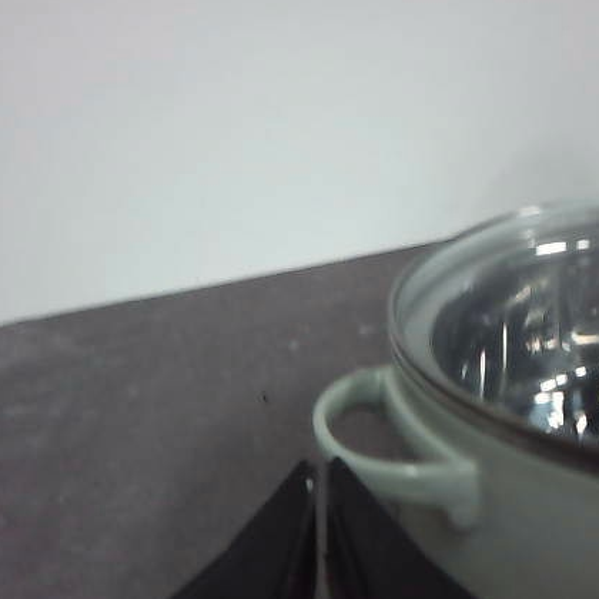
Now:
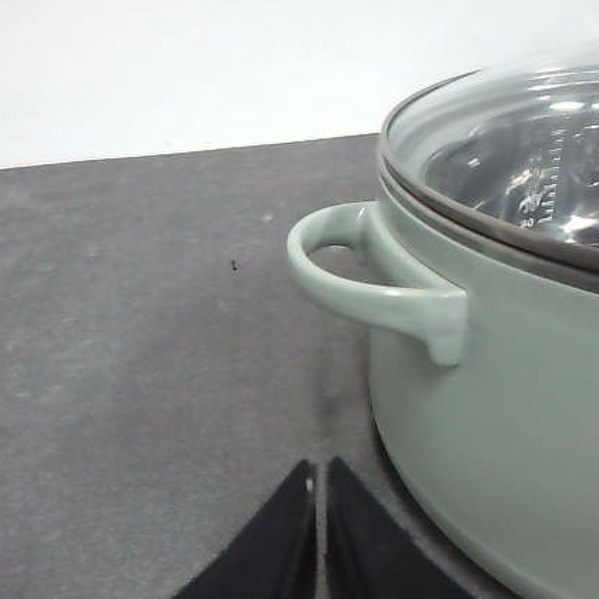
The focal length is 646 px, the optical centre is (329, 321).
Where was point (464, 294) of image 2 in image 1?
[473, 467]
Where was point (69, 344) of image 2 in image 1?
[116, 492]
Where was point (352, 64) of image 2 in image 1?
[363, 193]
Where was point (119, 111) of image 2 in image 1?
[151, 254]
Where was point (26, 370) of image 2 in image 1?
[77, 522]
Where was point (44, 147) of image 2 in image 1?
[85, 292]
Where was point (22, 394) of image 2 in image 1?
[75, 548]
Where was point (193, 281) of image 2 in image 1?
[228, 418]
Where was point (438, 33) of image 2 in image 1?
[439, 158]
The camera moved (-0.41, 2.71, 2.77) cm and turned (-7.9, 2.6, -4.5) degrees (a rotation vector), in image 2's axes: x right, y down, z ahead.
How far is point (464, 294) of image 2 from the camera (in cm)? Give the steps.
Match in image 1: (473, 467)
Lens distortion: small
Without the rotation = (473, 467) rotated by (7.9, -2.6, 4.5) degrees = (432, 384)
Shift in y = 384 − 294 = 90 px
Pixels from centre = 384 − 321 = 63 px
Depth = (focal length × move down − pixels from centre × move ahead) / shift = (646 × 2.71 − 63 × 2.77) / 90 = (1750.66 − 174.51) / 90 = 1576.15 / 90 = 17.5 cm
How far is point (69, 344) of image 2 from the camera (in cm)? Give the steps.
Match in image 1: (116, 492)
Lens distortion: small
Without the rotation = (116, 492) rotated by (7.9, -2.6, 4.5) degrees = (79, 384)
Shift in y = 384 − 344 = 40 px
Pixels from centre = 384 − 321 = 63 px
Depth = (focal length × move down − pixels from centre × move ahead) / shift = (646 × 2.71 − 63 × 2.77) / 40 = (1750.66 − 174.51) / 40 = 1576.15 / 40 = 39.4 cm
